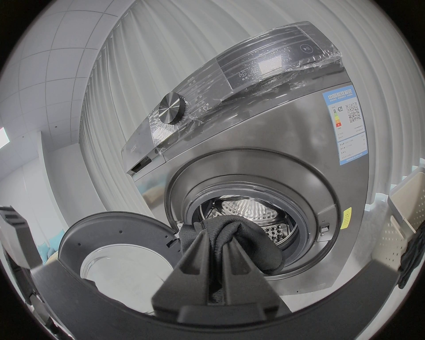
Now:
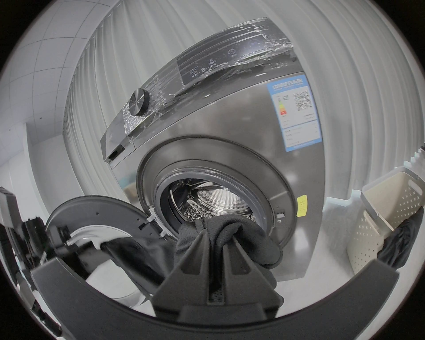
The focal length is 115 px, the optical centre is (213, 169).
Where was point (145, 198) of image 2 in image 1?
[173, 212]
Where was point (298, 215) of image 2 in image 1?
[341, 228]
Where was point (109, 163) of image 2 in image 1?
[132, 176]
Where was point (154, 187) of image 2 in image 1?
[186, 203]
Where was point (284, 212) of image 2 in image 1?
[328, 226]
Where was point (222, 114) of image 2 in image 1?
[278, 125]
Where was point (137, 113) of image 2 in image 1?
[171, 121]
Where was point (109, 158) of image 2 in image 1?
[132, 170]
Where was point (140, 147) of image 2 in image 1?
[172, 159]
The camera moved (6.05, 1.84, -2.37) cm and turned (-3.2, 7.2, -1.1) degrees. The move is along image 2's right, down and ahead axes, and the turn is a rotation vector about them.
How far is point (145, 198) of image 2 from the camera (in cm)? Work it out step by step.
Match in image 1: (173, 212)
Lens distortion: too large to triangulate
Depth by eye ≈ 34.6 cm
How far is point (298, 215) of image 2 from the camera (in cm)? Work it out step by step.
Match in image 1: (341, 228)
Lens distortion: too large to triangulate
Depth by eye ≈ 20.4 cm
